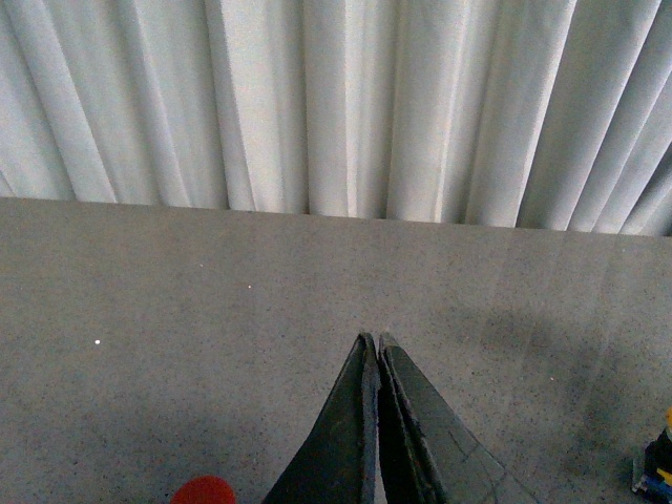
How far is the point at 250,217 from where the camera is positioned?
2.277 ft

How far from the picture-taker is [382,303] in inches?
19.85

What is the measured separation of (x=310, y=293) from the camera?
0.519 m

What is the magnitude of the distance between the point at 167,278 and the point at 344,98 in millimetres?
335

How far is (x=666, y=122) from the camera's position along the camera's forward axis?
1.779 ft

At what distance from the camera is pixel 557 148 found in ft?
1.963

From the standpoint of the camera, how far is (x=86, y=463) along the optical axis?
327 millimetres

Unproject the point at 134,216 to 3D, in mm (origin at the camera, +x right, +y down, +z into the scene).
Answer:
(-331, -68, 689)

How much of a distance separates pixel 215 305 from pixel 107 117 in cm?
36.2

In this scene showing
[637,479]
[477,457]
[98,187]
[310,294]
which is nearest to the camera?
[477,457]

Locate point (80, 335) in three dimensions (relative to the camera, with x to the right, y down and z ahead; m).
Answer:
(-0.276, 0.084, 0.450)

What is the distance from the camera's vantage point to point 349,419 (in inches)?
2.75

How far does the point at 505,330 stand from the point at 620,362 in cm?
11.3

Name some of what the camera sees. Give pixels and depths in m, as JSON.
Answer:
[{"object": "white curtain", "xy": [314, 106], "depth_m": 0.587}]

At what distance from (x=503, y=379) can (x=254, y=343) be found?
25.3cm

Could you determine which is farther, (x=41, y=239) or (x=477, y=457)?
(x=41, y=239)

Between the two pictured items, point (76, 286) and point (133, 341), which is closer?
point (133, 341)

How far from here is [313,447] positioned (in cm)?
6.4
